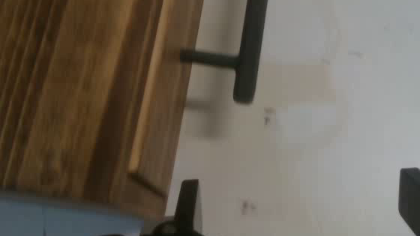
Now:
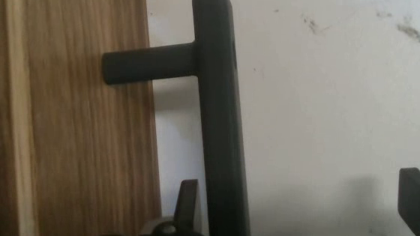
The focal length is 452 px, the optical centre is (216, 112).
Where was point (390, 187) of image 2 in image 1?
[338, 38]
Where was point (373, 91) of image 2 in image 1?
out of view
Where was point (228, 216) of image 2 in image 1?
out of view
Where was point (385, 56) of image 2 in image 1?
out of view
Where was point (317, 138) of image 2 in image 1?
[302, 7]
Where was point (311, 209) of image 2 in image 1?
[290, 43]
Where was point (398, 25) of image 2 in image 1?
out of view
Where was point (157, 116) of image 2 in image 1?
out of view
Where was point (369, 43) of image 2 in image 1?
out of view
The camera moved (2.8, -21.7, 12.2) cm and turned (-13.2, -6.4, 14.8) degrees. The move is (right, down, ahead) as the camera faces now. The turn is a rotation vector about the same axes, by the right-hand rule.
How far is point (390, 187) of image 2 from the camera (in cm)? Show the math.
Same point in image 1: (338, 38)
Lens distortion: small
Corrected for the turn = (338, 38) rotated by (13.2, 6.4, -14.8) degrees = (365, -119)
Disparity in y = -119 - 187 = -306 px
Pixels from centre = -119 - 112 = -231 px
Depth = (focal length × move down - pixels from centre × move ahead) / disparity = (452 × (-21.7) - (-231) × 12.2) / (-306) = (-9808.4 - (-2818.2)) / (-306) = -6990.2 / (-306) = 22.8 cm
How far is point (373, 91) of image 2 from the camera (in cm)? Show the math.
Same point in image 1: out of view, so can't triangulate
Estimated depth ≈ 23.3 cm
